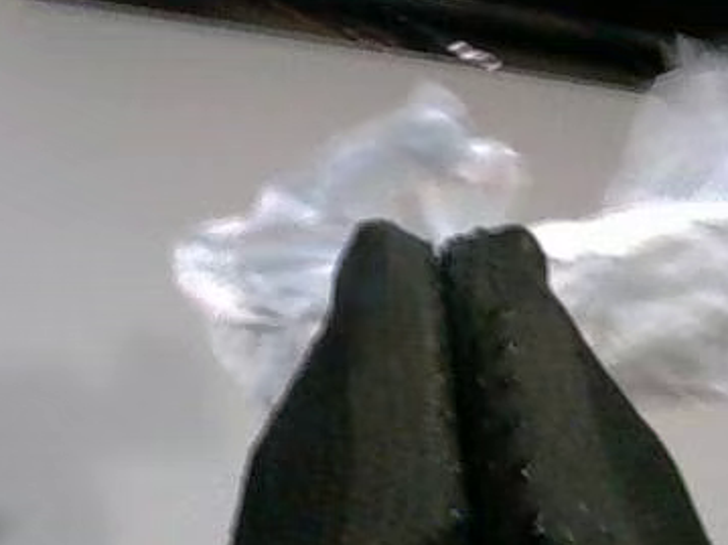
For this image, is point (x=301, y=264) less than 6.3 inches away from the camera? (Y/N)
Y
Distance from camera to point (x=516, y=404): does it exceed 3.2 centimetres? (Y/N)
Y
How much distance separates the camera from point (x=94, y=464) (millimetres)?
299 millimetres
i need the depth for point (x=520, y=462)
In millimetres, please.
63 millimetres
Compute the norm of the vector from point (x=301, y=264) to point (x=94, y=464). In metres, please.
0.206 metres
